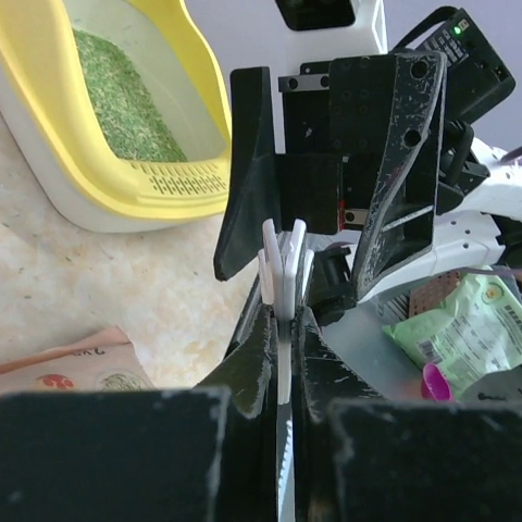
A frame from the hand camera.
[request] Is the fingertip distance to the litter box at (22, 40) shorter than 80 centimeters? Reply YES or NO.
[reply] YES
